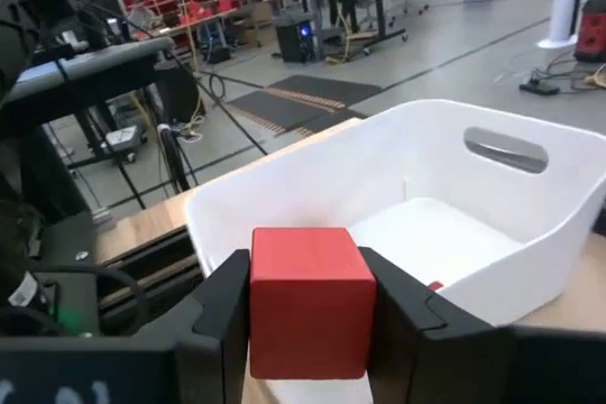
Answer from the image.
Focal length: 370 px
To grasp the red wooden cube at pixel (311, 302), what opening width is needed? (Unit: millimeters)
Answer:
It measures about 28 mm.
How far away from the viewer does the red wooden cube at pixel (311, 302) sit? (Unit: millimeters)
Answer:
About 82 mm from the camera.
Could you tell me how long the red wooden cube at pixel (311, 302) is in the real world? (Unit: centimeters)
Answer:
4.0 cm end to end.
